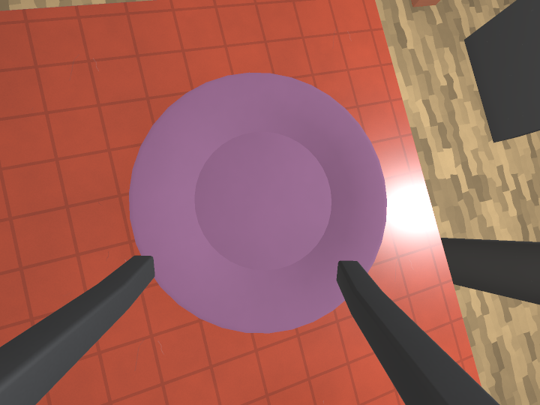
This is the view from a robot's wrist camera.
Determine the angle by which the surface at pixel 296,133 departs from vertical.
68 degrees
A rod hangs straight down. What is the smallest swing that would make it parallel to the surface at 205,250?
68 degrees
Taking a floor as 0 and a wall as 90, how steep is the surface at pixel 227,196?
0 degrees
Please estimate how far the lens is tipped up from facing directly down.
13 degrees
